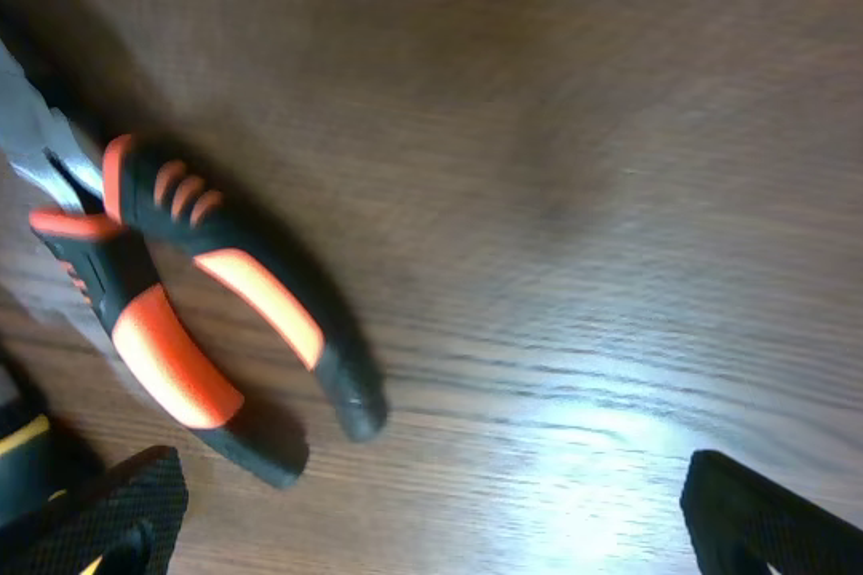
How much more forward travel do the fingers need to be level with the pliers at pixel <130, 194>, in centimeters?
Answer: roughly 3.8 cm
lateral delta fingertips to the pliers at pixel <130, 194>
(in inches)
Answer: 2.6 in left
